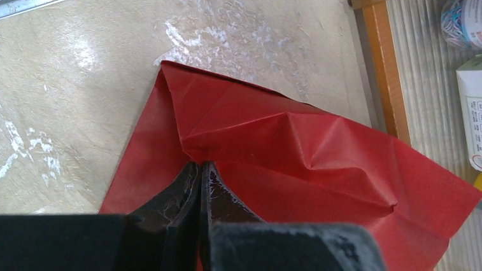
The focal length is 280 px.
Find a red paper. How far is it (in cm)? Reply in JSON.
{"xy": [312, 167], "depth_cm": 17.8}
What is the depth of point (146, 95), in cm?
18.3
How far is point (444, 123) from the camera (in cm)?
28.7
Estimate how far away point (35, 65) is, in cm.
15.9
